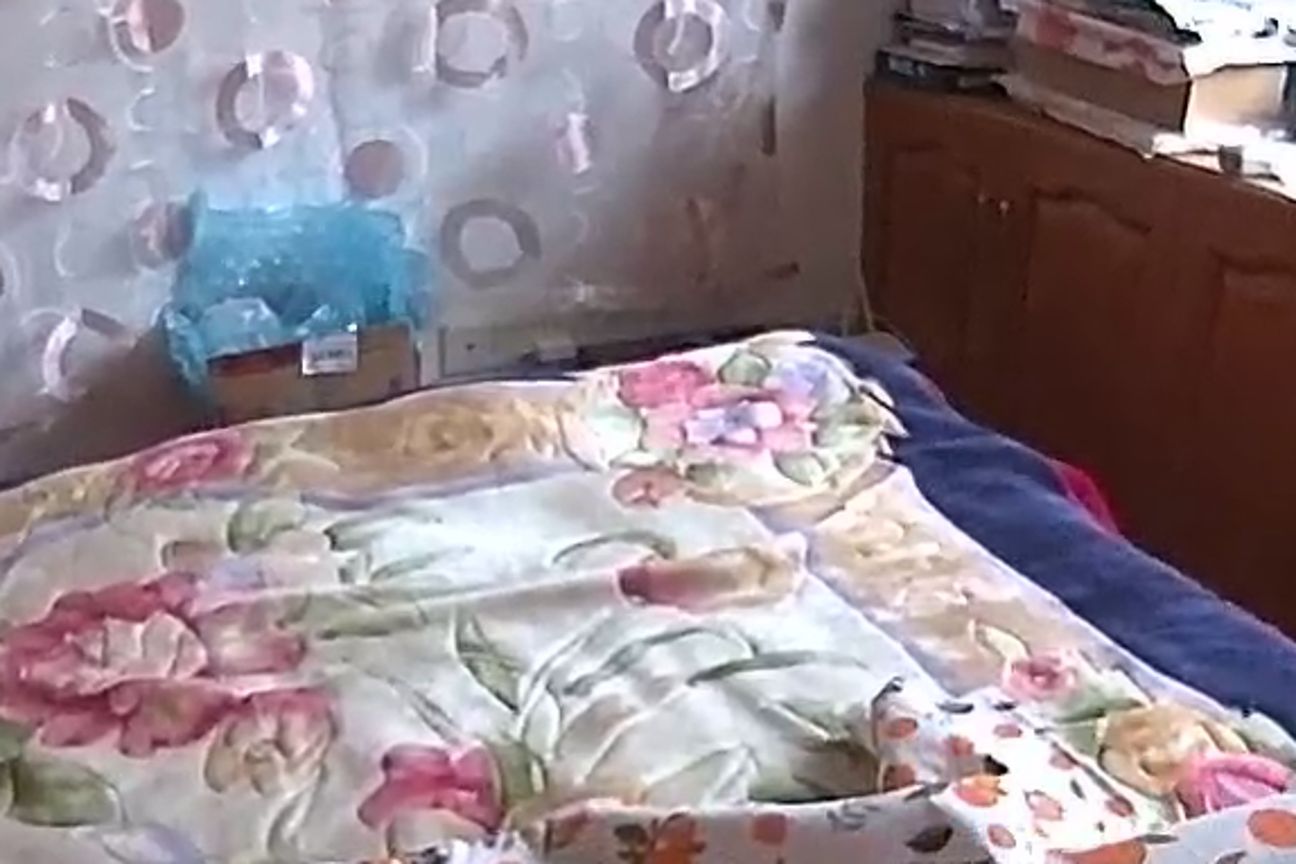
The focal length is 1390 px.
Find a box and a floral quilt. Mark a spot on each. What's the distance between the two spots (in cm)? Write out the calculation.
Box: pixel (364, 362), depth ≈ 185.6 cm
Floral quilt: pixel (75, 709), depth ≈ 98.0 cm
Offset across the image ≈ 43.2 cm
Depth offset = 185.6 - 98.0 = 87.6 cm
Distance = √(offset across the image² + depth offset²) = √(43.2² + 87.6²) = 97.7 cm
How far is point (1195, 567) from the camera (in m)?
1.720
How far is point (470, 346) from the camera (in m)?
2.111
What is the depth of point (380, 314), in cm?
192.1
